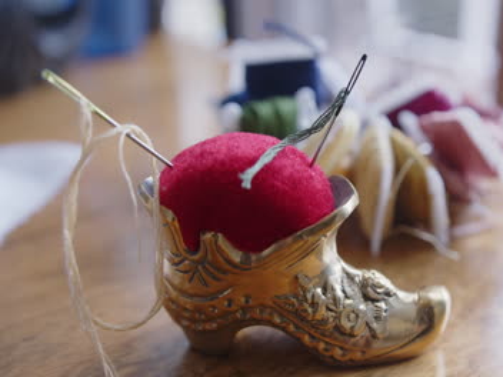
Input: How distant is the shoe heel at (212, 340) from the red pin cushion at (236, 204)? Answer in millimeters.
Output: Close to 46 millimeters.
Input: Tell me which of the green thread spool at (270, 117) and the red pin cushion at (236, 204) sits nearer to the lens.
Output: The nearer one is the red pin cushion.
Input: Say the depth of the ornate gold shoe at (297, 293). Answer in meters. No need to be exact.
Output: Around 0.26 meters.
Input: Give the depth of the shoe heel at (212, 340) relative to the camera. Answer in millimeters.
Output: Around 273 millimeters.
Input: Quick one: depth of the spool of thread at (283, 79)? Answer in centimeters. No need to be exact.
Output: Looks like 37 centimeters.
